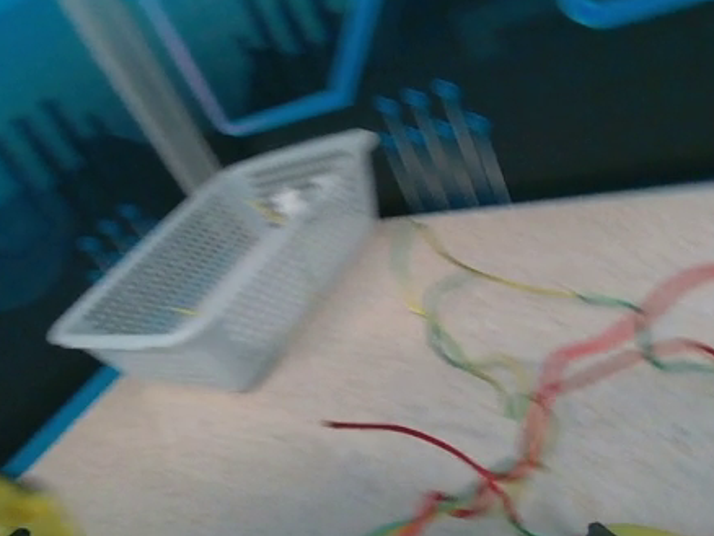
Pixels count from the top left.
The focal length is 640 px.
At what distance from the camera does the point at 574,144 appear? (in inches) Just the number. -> 24.0
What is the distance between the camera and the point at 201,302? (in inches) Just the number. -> 31.2
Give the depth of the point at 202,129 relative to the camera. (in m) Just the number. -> 0.880
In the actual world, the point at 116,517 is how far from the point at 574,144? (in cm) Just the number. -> 52.6
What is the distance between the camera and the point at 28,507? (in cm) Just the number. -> 16.3
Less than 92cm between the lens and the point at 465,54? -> Yep
